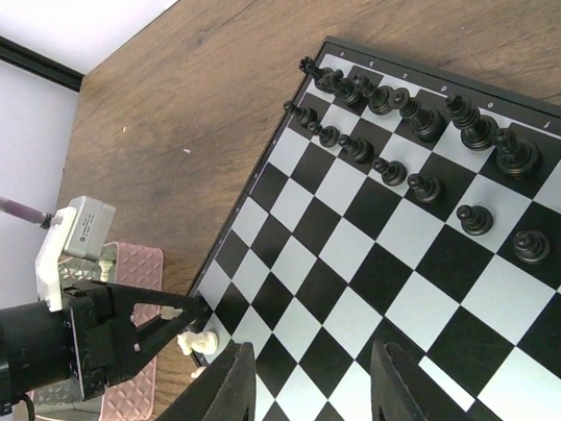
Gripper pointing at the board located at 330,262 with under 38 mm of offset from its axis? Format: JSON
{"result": false}
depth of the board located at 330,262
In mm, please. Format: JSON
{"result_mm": 270}
